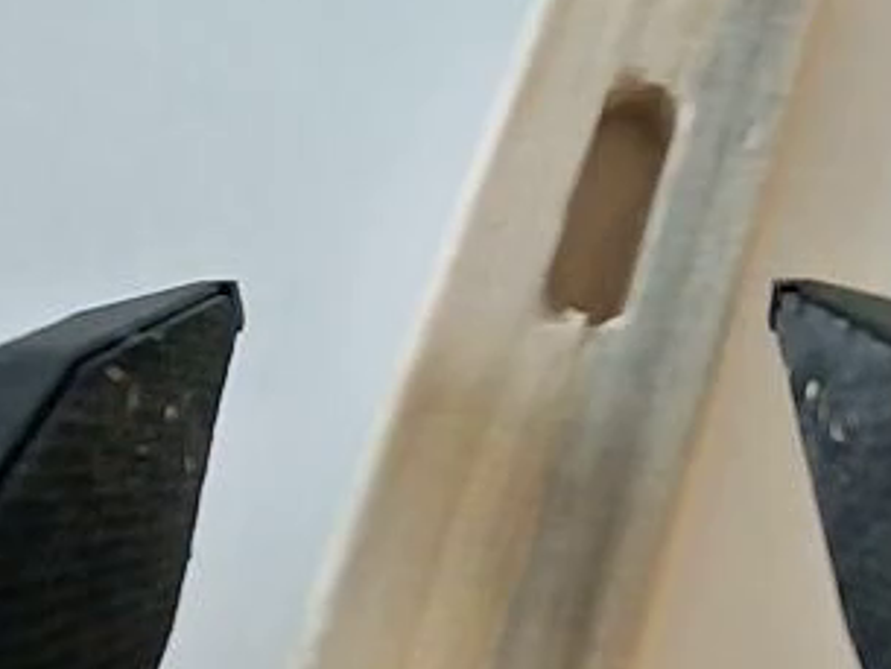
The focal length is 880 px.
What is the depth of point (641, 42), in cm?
11.1
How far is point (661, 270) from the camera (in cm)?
10.5
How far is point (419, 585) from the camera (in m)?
0.097
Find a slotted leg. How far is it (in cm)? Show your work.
Pixel: (612, 384)
Opposite edges: (474, 189), (740, 285)
Apparent span = √((740 - 474)² + (285 - 189)²) = 283 px
True span ≈ 3.4 cm
Distance from the camera = focal length · true span / apparent span = 880 · 3.4 / 283 = 10.6 cm
